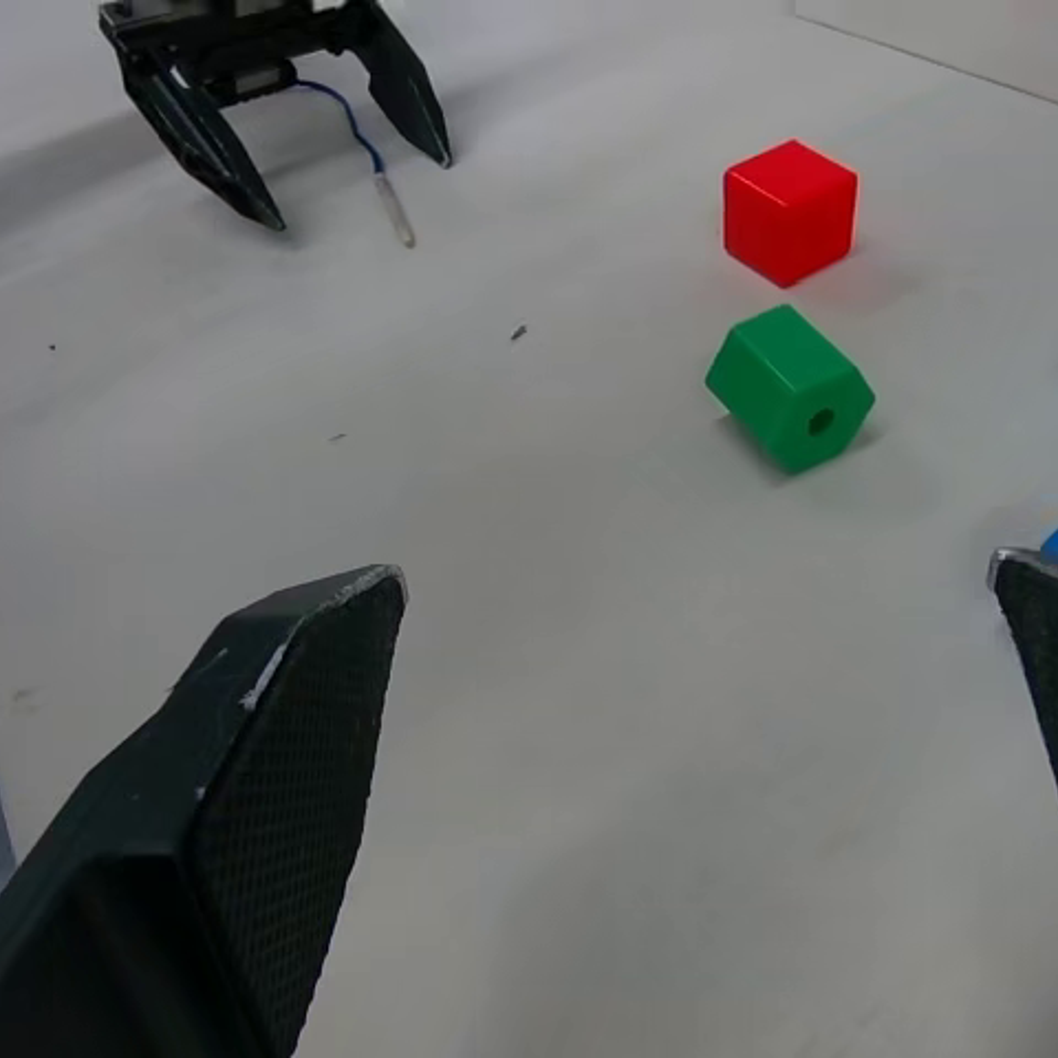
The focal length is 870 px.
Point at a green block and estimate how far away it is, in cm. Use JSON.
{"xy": [790, 386], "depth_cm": 19.5}
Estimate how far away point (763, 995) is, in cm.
13.5
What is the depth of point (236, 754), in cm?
6.1
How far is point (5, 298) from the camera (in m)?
0.31
